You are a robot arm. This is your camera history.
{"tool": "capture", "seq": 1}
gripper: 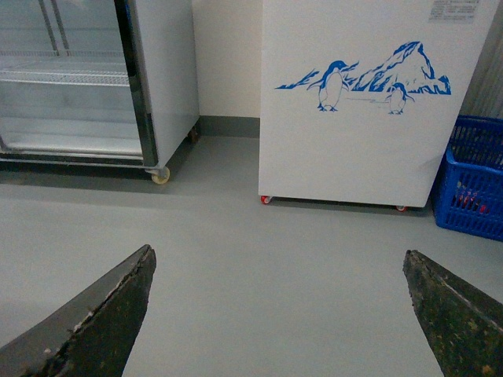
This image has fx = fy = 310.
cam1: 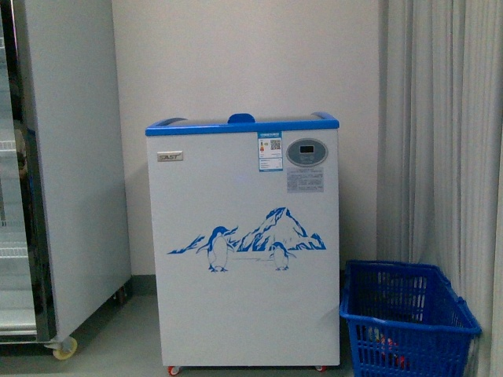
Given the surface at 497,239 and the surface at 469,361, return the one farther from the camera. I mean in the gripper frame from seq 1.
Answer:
the surface at 497,239
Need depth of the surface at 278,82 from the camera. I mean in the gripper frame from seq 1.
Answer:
740 millimeters
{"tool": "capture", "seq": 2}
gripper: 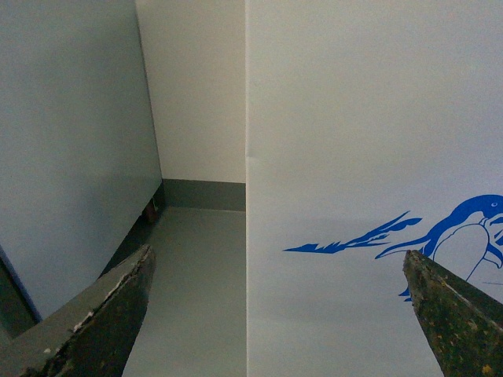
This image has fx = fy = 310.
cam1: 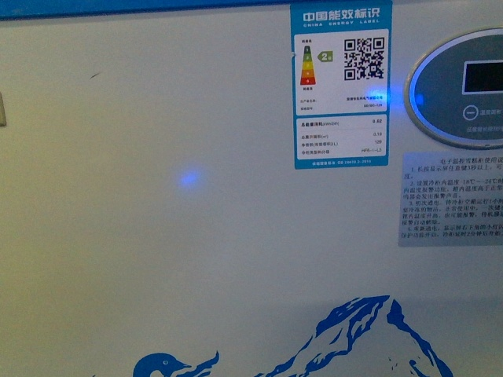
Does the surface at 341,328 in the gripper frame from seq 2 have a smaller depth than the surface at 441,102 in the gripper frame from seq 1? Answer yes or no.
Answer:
yes
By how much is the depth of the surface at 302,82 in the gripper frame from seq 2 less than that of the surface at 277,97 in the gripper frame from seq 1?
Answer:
541 millimeters
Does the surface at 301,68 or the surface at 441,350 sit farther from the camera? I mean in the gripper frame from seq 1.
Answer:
the surface at 301,68
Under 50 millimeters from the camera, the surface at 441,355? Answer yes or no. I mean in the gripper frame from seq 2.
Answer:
no
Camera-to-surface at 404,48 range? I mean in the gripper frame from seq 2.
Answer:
203 millimeters
